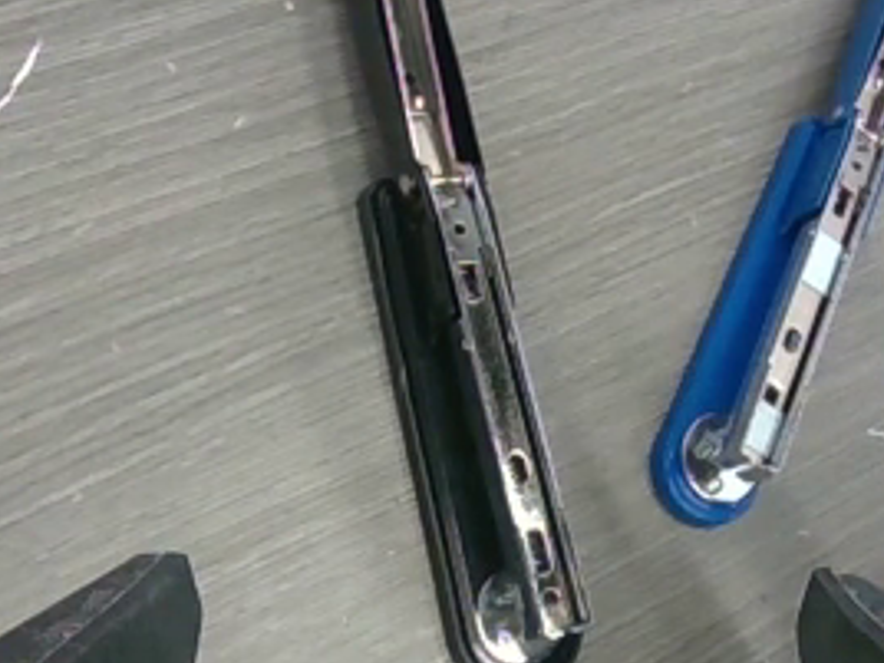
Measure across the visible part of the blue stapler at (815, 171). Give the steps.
Real size ≈ 3.8 cm
Endpoints: (779, 156), (879, 199)
Apparent size = √((879 − 779)² + (199 − 156)²) = 109 px
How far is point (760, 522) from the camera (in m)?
0.425
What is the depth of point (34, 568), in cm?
33.7
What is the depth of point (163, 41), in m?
0.376
